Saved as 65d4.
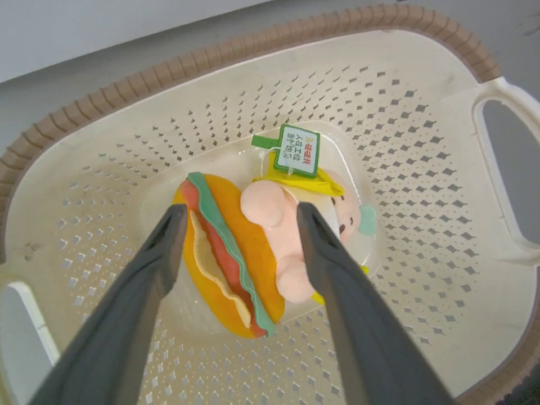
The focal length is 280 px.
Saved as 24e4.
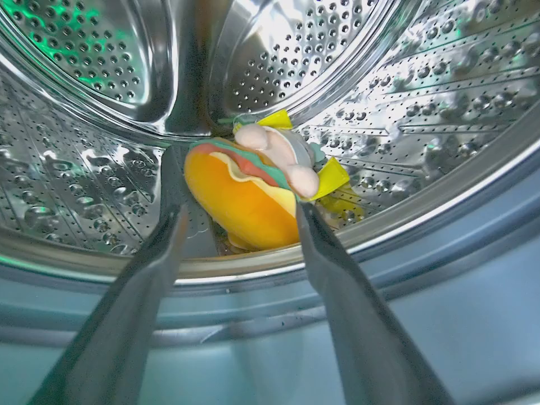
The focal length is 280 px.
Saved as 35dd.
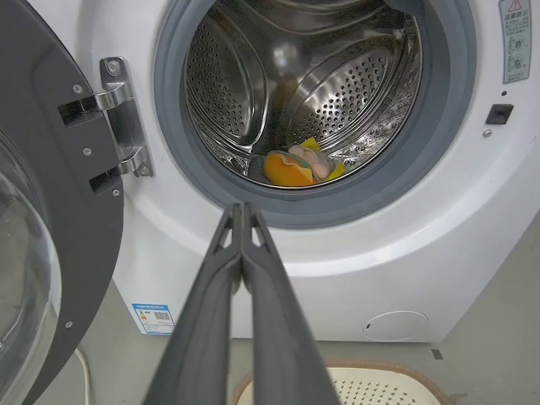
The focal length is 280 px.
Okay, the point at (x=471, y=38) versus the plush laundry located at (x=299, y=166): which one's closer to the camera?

The point at (x=471, y=38).

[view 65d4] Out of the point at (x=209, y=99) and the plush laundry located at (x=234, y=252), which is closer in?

The point at (x=209, y=99).

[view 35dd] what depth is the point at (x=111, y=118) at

11.5 inches.

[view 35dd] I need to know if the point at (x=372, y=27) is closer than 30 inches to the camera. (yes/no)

Yes.

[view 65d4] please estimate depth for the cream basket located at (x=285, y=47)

5.8 inches.

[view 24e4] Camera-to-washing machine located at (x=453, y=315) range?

5.4 inches.

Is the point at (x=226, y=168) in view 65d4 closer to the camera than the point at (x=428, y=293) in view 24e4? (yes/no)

No.

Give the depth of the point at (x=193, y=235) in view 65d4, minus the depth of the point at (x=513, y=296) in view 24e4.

2.6 inches.

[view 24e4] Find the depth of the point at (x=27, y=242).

4.3 inches.

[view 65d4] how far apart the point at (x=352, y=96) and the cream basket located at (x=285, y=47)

3.9 inches.

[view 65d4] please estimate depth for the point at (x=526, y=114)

6.2 inches.

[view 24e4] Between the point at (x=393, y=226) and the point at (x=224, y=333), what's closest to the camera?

The point at (x=224, y=333).

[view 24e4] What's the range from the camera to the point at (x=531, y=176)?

5.6 inches.

